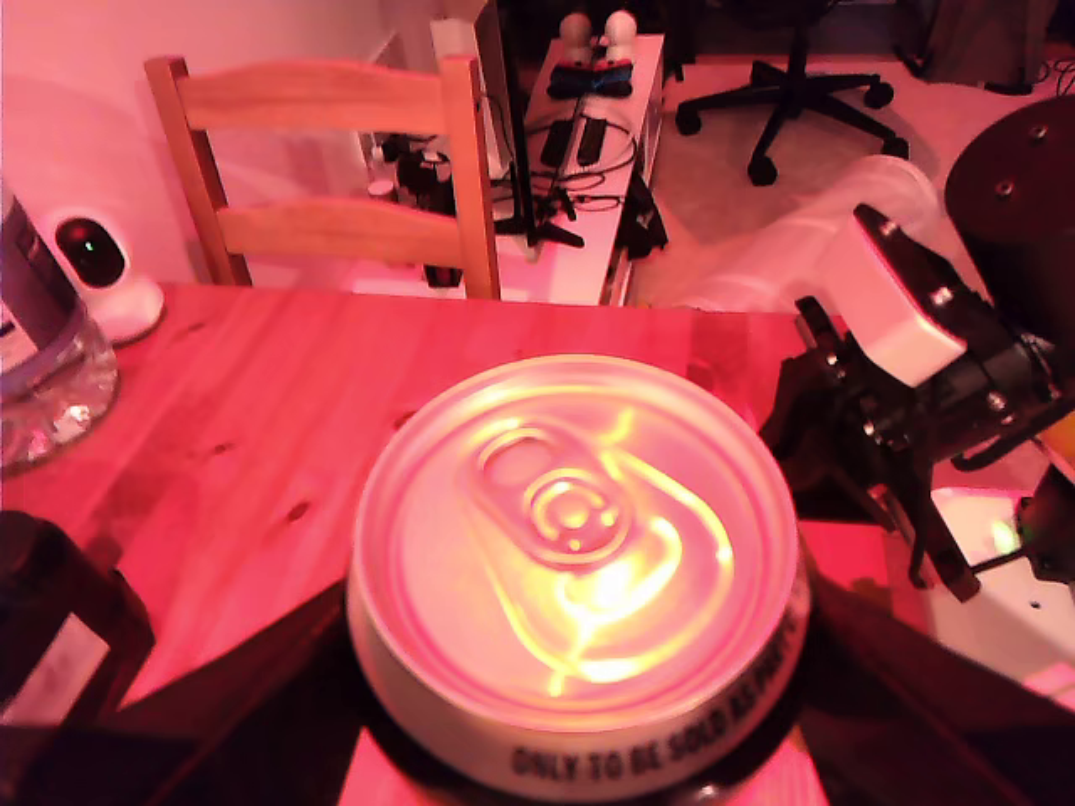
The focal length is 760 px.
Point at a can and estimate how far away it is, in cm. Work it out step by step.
Location: (580, 595)
Endpoints: (348, 618), (796, 540)
Span in the image = √((796 - 348)² + (618 - 540)²) = 455 px
Real span ≈ 5.5 cm
Depth = focal length · real span / span in the image = 760 · 5.5 / 455 = 9.2 cm
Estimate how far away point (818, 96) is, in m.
2.233
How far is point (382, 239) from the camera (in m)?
0.791
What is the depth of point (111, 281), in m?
0.670
